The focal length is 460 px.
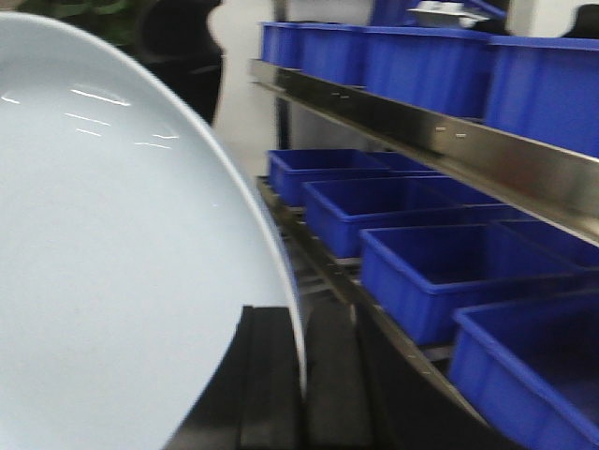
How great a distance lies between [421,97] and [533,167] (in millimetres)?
397

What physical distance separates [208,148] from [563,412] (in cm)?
84.9

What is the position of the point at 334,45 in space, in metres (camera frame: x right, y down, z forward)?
(0.097, -0.492, 1.428)

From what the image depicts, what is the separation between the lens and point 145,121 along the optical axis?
0.149m

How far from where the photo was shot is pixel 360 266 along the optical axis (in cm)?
142.6

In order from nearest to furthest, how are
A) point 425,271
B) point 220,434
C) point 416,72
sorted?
1. point 220,434
2. point 416,72
3. point 425,271

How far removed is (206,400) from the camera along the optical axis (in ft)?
0.260

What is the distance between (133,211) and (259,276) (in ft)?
0.156

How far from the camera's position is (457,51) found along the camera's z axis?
0.917m

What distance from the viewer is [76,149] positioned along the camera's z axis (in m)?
0.156

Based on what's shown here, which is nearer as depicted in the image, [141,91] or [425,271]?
[141,91]

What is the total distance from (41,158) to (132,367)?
0.077m

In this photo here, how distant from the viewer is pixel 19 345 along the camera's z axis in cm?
16.1

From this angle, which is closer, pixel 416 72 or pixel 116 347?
pixel 116 347

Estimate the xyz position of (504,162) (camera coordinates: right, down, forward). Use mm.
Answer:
(305, -65, 706)

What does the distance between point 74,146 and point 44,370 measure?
7.8 cm

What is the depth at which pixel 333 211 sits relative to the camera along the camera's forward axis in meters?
1.603

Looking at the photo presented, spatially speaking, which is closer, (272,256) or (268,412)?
(268,412)

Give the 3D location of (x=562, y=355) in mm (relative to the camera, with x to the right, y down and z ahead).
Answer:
(603, 349, 1085)

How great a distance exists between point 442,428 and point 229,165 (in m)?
0.087

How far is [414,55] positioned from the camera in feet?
3.458

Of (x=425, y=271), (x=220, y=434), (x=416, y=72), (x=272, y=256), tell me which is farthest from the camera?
(x=425, y=271)

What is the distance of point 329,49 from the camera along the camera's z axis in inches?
57.39
